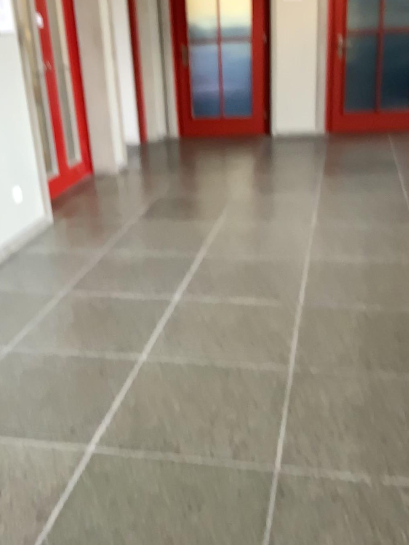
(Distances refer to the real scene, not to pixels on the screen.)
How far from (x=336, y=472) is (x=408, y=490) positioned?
0.78ft

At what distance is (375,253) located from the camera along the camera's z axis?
4158 millimetres

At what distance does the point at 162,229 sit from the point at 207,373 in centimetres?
206

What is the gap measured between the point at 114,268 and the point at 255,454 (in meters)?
2.05

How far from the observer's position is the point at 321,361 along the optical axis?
296cm

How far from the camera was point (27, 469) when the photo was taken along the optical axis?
7.60ft

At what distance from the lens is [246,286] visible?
377 centimetres

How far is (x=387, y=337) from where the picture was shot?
3134 millimetres

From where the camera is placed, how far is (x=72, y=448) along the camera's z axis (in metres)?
2.42

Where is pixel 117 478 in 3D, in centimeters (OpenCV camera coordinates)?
(-30, 72, 226)

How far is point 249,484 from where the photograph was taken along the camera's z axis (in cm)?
221

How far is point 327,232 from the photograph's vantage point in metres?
4.55

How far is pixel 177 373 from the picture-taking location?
2902 millimetres

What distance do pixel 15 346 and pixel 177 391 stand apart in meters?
0.95

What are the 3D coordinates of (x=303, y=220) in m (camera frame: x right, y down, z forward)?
(0.74, -0.39, 4.82)

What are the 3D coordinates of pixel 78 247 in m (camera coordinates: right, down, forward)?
(-0.89, -0.18, 4.54)
